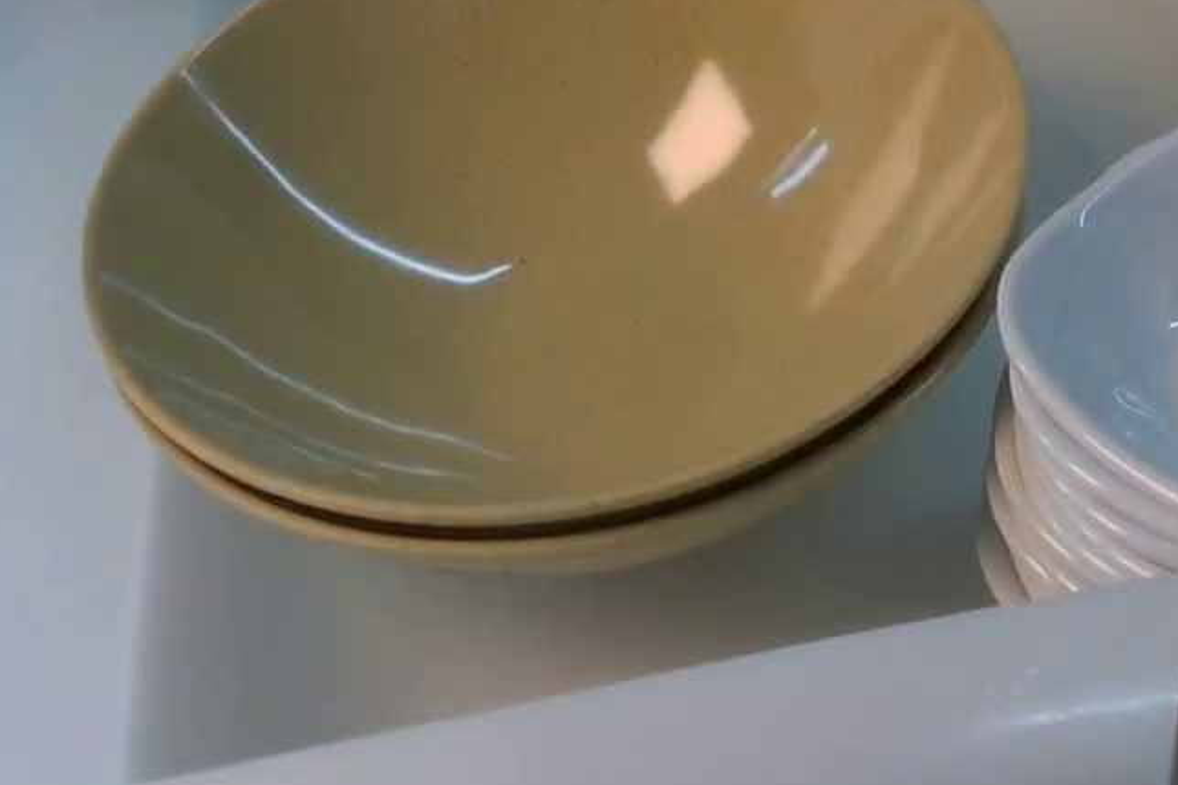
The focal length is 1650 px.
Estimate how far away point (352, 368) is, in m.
0.42
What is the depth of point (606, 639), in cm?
40.1
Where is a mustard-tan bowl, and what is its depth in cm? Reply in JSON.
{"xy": [553, 207], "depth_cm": 46.3}
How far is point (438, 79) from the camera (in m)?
0.46
